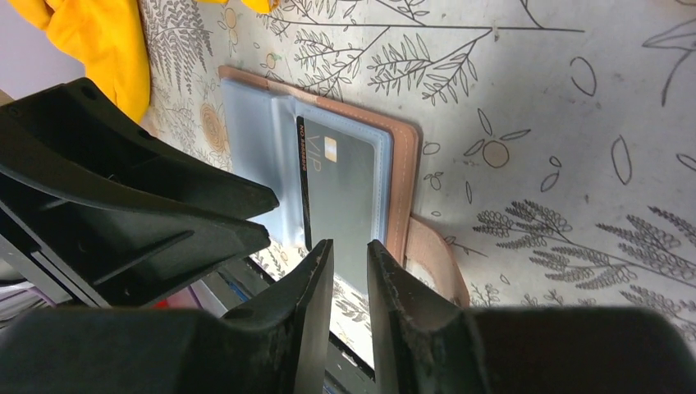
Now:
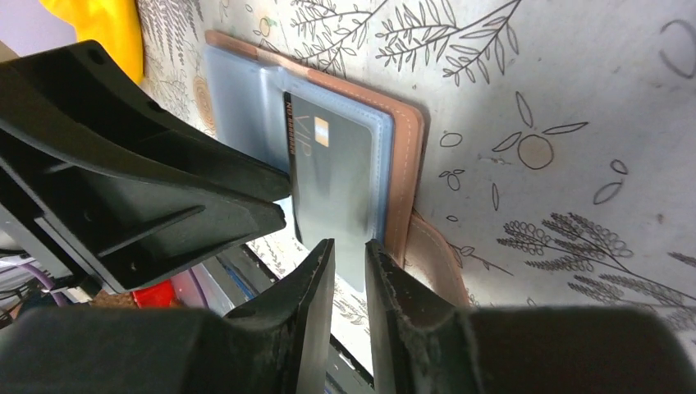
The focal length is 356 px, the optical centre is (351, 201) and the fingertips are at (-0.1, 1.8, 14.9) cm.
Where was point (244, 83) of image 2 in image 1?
[257, 110]
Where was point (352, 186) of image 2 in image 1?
[357, 194]
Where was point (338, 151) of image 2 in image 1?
[344, 165]
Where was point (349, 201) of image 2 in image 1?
[354, 207]
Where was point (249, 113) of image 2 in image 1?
[262, 136]
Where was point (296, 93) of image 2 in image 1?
[308, 117]
